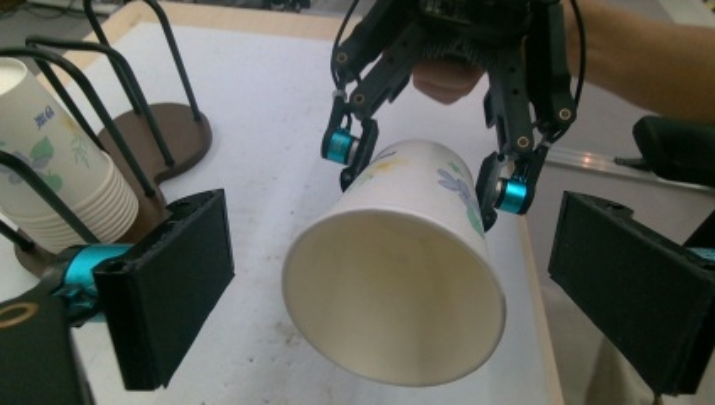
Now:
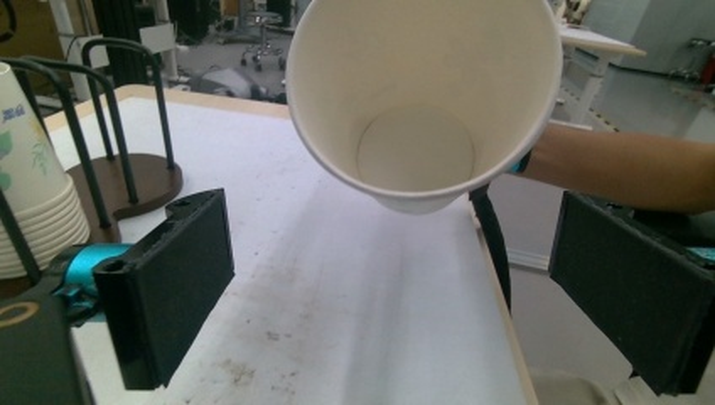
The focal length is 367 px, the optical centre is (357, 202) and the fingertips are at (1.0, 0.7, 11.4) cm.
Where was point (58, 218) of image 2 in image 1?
[109, 201]
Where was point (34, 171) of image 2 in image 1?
[78, 166]
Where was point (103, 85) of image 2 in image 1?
[113, 55]
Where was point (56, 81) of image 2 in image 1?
[70, 71]
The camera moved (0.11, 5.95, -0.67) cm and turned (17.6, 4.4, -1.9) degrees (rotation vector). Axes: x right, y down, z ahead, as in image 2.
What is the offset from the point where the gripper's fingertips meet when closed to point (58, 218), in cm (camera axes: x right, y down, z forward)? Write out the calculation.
In image 1: (109, 201)
Lens distortion: small
With the camera's turn undone = (109, 201) rotated by (-17.6, -4.4, 1.9) degrees = (51, 311)
Parallax in y = 311 - 218 = 93 px
Pixels from centre = 311 - 202 = 109 px
Depth = (focal length * move down - pixels from centre * move ahead) / parallax = (367 * 5.95 - 109 * (-0.67)) / 93 = (2183.65 - (-73.03)) / 93 = 2256.68 / 93 = 24.3 cm
Right of the camera ~ -20.1 cm
Down from the camera ~ 1.1 cm
From the fingertips = (right, down, depth) - fingertips = (-20.1, 1.1, 24.3) - (1.0, 0.7, 11.4) = (-21.1, 0.4, 12.9) cm
If I closed now, would that point be between the fingertips? no
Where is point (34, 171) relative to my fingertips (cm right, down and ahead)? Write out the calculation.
In image 1: (78, 166)
Lens distortion: small
With the camera's turn undone = (78, 166) rotated by (-17.6, -4.4, 1.9) degrees = (26, 271)
Parallax in y = 271 - 171 = 100 px
Pixels from centre = 271 - 202 = 69 px
Depth = (focal length * move down - pixels from centre * move ahead) / parallax = (367 * 5.95 - 69 * (-0.67)) / 100 = (2183.65 - (-46.23)) / 100 = 2229.88 / 100 = 22.3 cm
Right of the camera ~ -19.9 cm
Down from the camera ~ -1.9 cm
From the fingertips = (right, down, depth) - fingertips = (-19.9, -1.9, 22.3) - (1.0, 0.7, 11.4) = (-20.9, -2.6, 10.9) cm
If I closed now, would that point be between the fingertips? no
